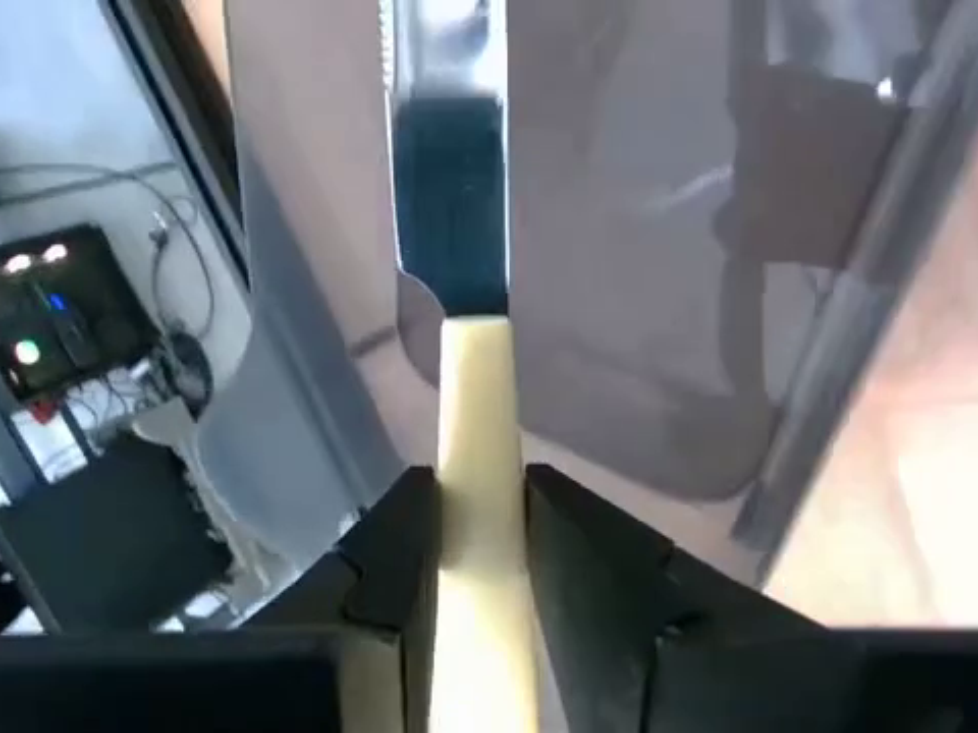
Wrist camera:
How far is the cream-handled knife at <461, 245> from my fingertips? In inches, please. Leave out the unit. 1.6
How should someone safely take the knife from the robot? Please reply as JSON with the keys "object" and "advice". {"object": "knife", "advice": "Take it by the handle and keep fingers away from the serrated edge of the blade."}
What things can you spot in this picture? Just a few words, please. Knife, gripper fingers, clear grey panel, cables, dark electronics
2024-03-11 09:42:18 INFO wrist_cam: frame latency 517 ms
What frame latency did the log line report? The log line reported a frame latency of 517 ms.
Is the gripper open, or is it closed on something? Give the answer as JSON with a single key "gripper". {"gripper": "closed on an object"}
